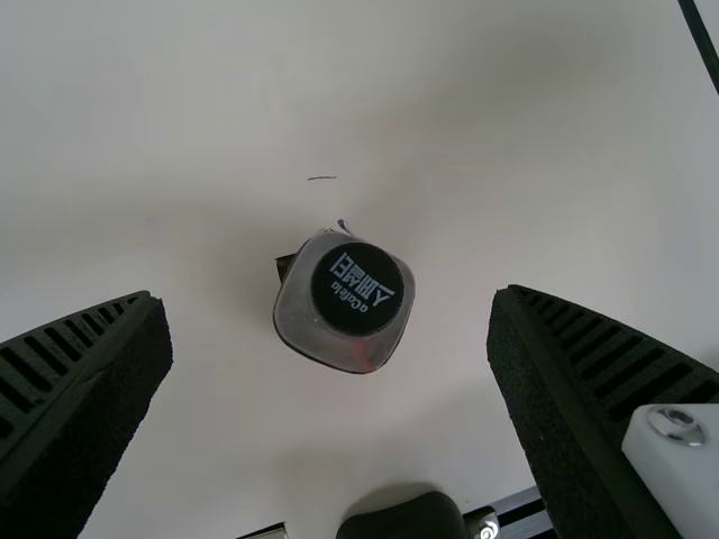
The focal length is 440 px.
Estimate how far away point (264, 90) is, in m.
0.360
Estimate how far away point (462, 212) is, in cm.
36.2
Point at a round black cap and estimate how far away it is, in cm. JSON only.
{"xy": [357, 286], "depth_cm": 17.4}
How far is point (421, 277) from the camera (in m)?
0.347
